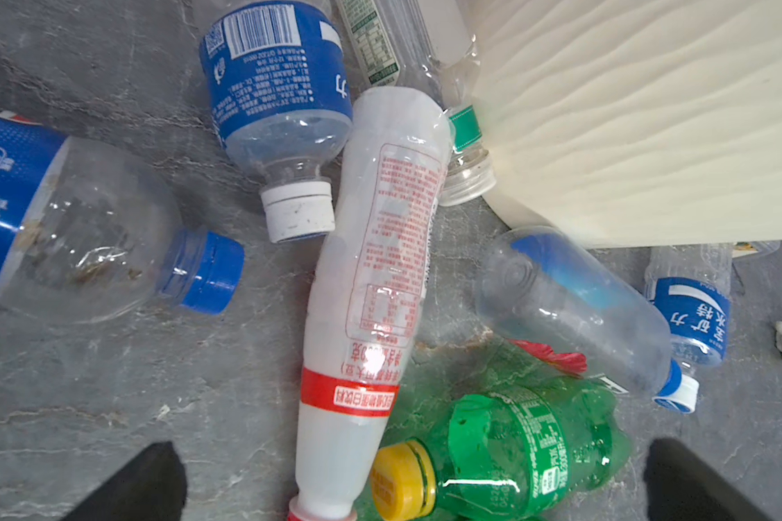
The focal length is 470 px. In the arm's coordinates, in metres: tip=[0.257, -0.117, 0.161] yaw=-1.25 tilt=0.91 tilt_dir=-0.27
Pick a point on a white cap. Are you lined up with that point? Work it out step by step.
White cap: pixel (300, 215)
Going straight down, the gripper lands at: (207, 396)
Error right in the picture ≈ 0.020 m
Error up in the picture ≈ 0.072 m
Picture right, in the arm's axes = (cos(yaw), sin(yaw)) = (cos(-1.25), sin(-1.25)) = (0.315, -0.949)
Picture up, in the arm's axes = (-sin(yaw), cos(yaw)) = (0.949, 0.315)
Move = error right × picture right + error up × picture up = 0.020 × (0.315, -0.949) + 0.072 × (0.949, 0.315) = (0.075, 0.004) m
Goal = tip + move = (0.257, -0.117) + (0.075, 0.004) = (0.332, -0.113) m
Distance to move = √(0.075² + 0.004²) = 0.075 m
Lined up (within 0.02 m)? 0.075 ≥ 0.02, so no
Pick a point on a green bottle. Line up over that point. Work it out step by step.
Green bottle: pixel (531, 443)
Going straight down, the gripper lands at: (207, 396)
Error right in the picture ≈ 0.143 m
Error up in the picture ≈ -0.025 m
Picture right, in the arm's axes = (cos(yaw), sin(yaw)) = (cos(-1.25), sin(-1.25)) = (0.315, -0.949)
Picture up, in the arm's axes = (-sin(yaw), cos(yaw)) = (0.949, 0.315)
Move = error right × picture right + error up × picture up = 0.143 × (0.315, -0.949) + (-0.025) × (0.949, 0.315) = (0.021, -0.144) m
Goal = tip + move = (0.257, -0.117) + (0.021, -0.144) = (0.278, -0.261) m
Distance to move = √(0.021² + (-0.144)²) = 0.146 m
Lined up to begin with (within 0.02 m)? 0.146 ≥ 0.02, so no
